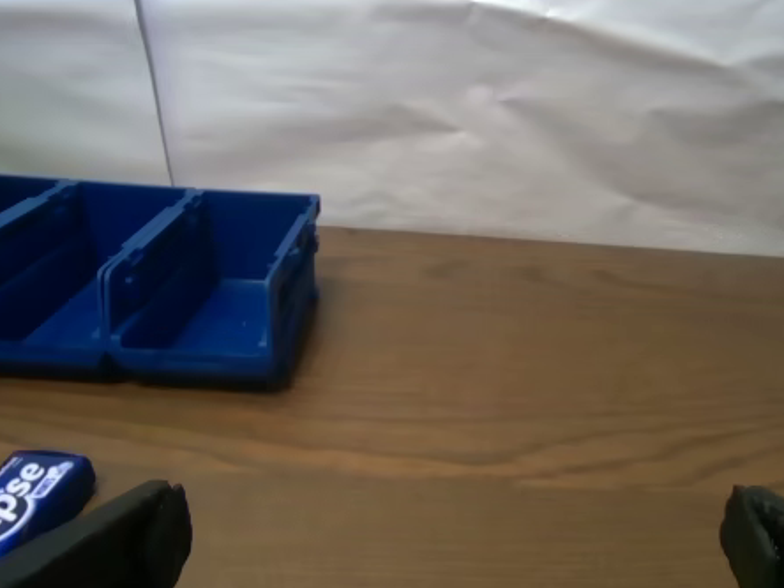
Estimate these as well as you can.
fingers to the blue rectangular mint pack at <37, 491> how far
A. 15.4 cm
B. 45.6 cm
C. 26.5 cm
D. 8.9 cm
C
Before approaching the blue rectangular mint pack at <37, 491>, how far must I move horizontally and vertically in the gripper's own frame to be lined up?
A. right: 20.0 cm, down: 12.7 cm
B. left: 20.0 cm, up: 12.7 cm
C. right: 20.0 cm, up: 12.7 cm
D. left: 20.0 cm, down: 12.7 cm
D
